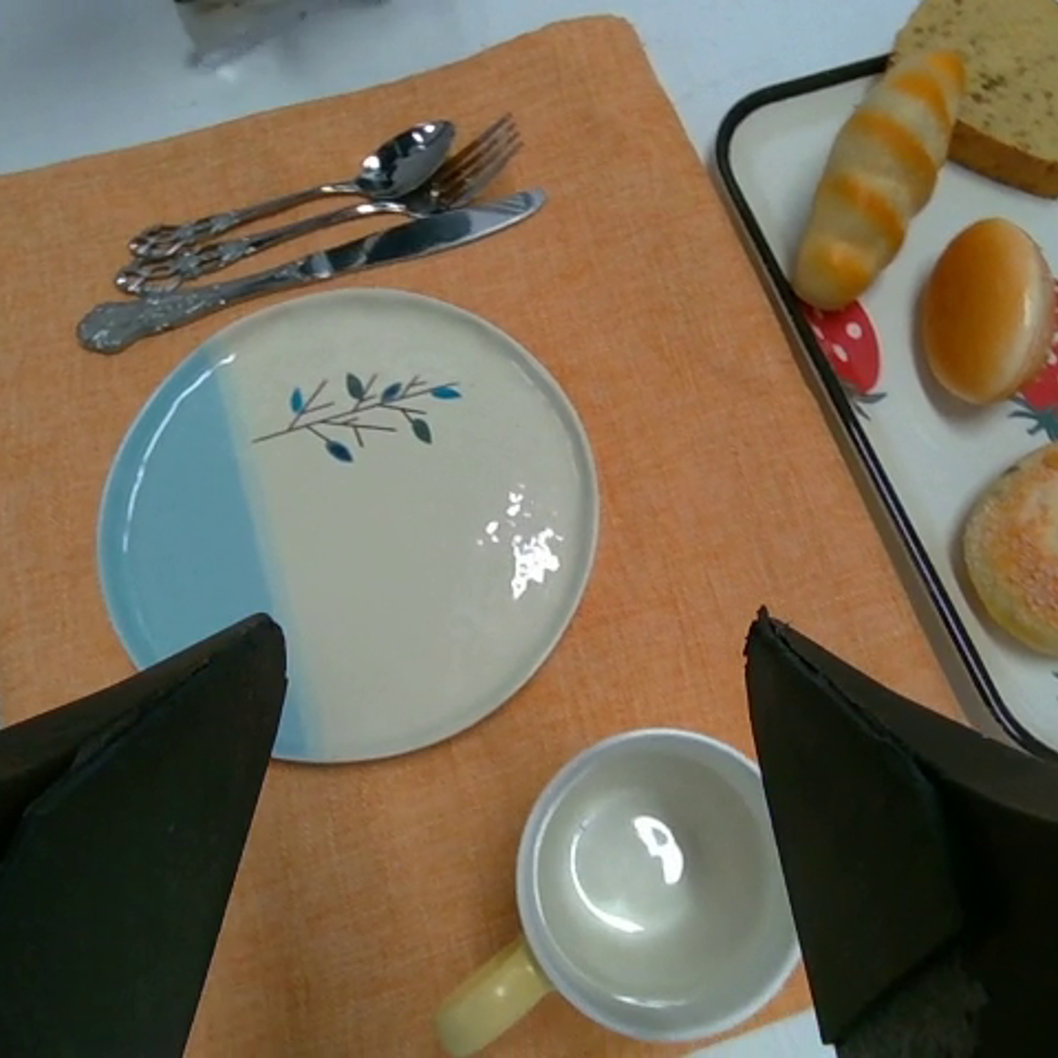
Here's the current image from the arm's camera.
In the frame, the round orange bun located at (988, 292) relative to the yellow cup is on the right.
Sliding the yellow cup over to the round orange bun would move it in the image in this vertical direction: up.
